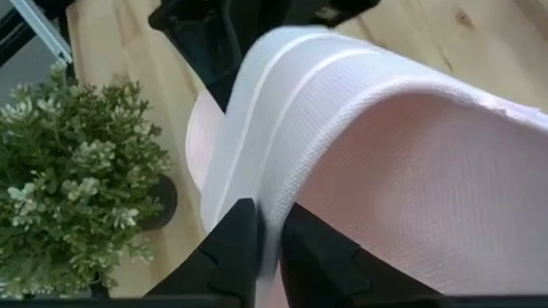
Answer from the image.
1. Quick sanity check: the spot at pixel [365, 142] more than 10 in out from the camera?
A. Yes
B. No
B
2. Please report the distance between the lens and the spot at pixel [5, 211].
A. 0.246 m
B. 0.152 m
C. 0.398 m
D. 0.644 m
A
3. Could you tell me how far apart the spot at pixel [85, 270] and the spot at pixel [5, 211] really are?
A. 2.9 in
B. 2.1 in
A
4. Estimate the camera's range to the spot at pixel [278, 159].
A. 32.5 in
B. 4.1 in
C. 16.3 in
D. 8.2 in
B
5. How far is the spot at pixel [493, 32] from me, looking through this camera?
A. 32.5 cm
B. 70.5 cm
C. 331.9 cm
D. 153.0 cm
A
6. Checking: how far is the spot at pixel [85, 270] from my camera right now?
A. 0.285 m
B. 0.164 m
A
